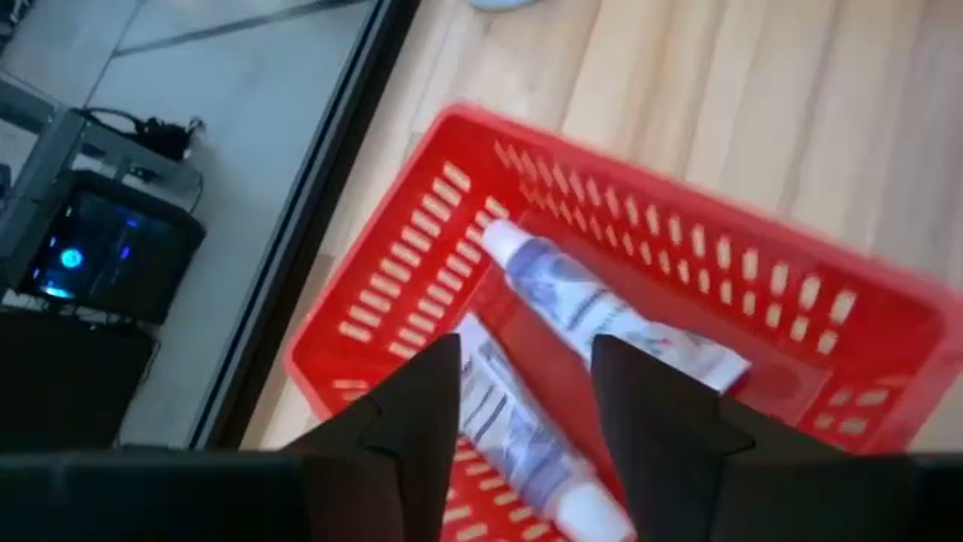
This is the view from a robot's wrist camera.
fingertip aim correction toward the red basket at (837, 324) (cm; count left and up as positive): (-7.3, 0.6)
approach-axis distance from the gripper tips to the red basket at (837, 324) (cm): 0.7
